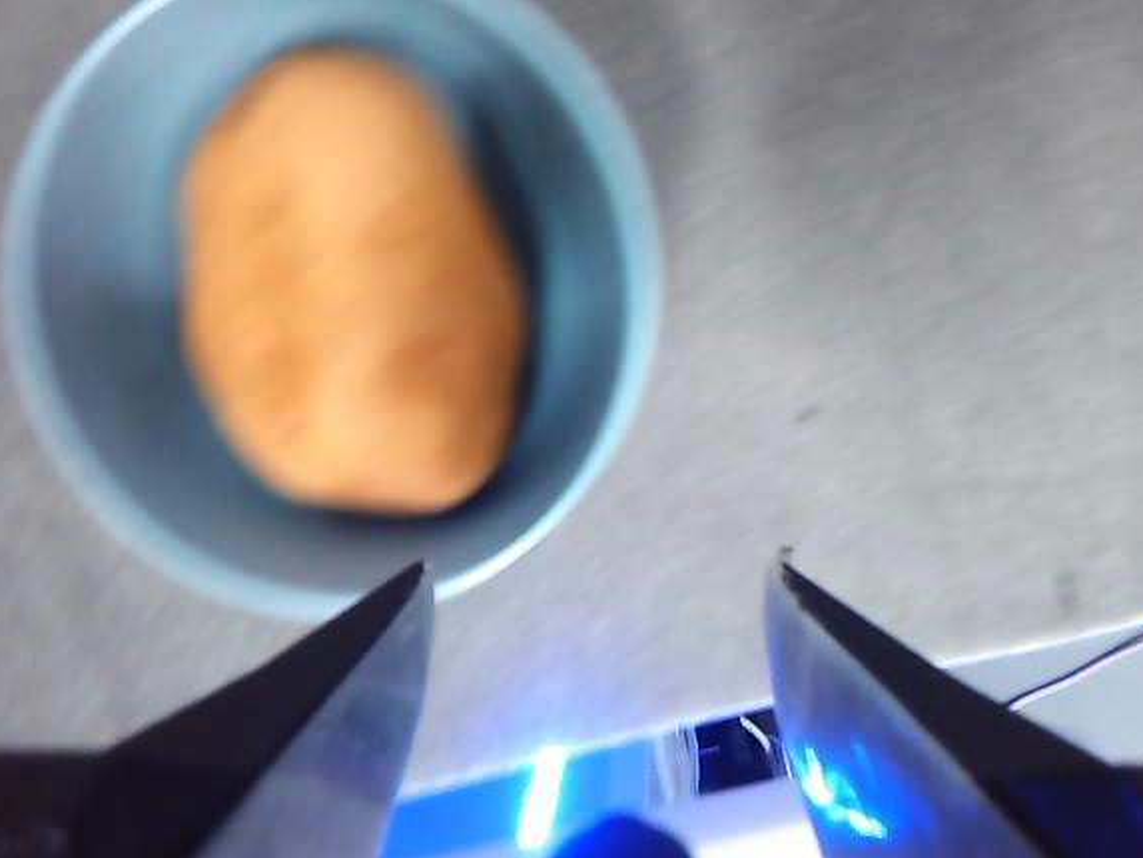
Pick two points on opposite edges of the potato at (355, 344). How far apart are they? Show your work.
Real size: about 9.3 cm
Endpoints: (350, 50), (358, 508)
Size in the image = sqrt((358 - 350)^2 + (508 - 50)^2) = 458 px
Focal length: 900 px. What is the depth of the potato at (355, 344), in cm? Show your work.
Depth = focal length * real size / size in the image = 900 * 9.3 / 458 = 18.3 cm
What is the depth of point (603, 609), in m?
0.235
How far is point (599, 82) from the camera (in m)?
0.209
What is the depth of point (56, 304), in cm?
17.7
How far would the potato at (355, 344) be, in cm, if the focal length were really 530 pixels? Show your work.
Depth = focal length * real size / size in the image = 530 * 9.3 / 458 = 10.8 cm
